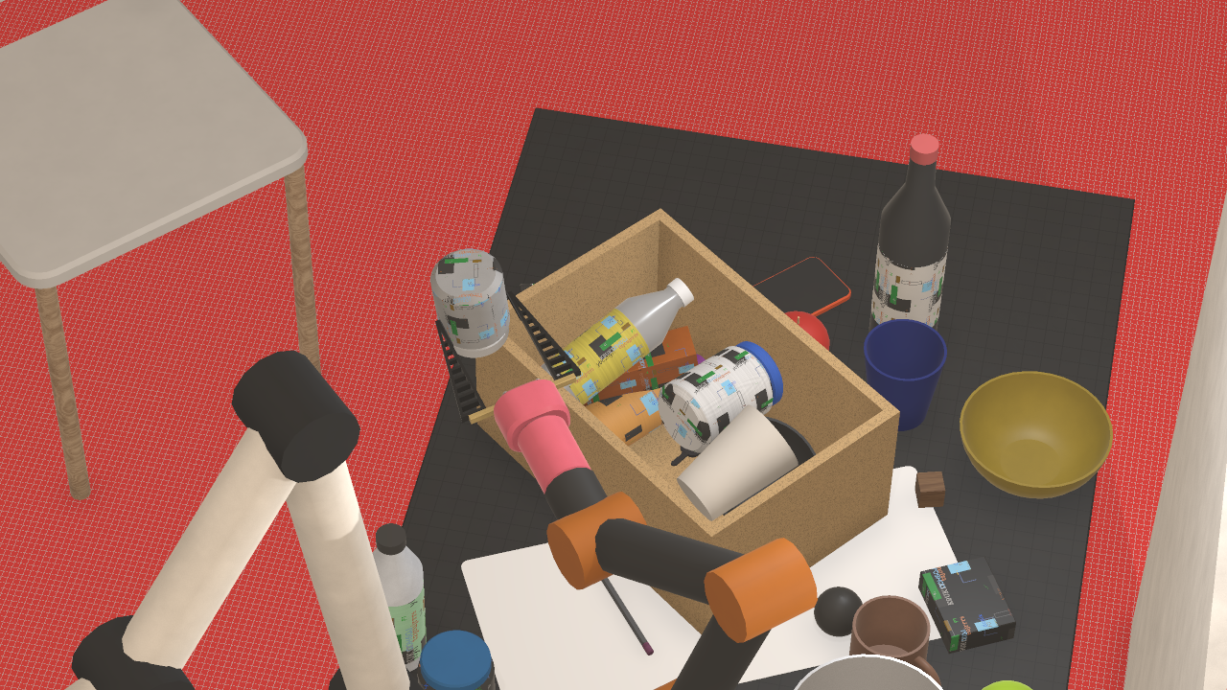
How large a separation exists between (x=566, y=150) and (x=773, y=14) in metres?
1.425

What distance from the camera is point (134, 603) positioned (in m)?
4.412

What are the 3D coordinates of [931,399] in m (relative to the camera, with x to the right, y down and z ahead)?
(0.347, 0.059, 3.554)

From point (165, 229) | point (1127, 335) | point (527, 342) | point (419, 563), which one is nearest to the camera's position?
point (419, 563)

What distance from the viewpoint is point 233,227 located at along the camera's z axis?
16.026ft

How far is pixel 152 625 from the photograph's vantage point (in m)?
2.730

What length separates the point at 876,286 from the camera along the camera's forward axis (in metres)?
3.594

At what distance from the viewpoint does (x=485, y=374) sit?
3491 mm

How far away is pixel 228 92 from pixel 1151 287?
4.618 feet

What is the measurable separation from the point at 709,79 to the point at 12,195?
1.277 meters

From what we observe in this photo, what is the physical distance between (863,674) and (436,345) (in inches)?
62.26

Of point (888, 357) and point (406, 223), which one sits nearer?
point (888, 357)

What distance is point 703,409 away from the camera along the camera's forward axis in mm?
3357

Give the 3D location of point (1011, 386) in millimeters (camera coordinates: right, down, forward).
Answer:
(436, 46, 3559)

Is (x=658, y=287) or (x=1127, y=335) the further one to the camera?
(x=1127, y=335)

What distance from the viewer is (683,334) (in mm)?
3496

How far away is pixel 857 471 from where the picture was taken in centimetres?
338.4
